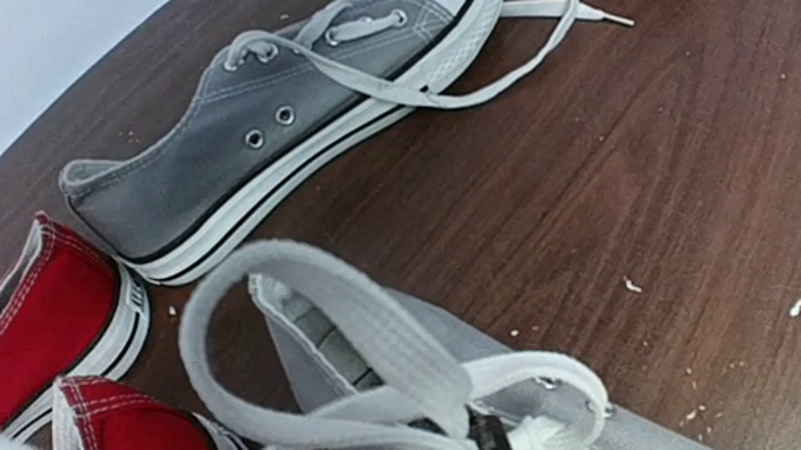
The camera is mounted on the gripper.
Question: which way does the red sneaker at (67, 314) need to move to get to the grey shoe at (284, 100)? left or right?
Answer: Right.

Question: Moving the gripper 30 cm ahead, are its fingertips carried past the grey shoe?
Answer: Yes.

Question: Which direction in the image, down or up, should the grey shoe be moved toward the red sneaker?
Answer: Down.

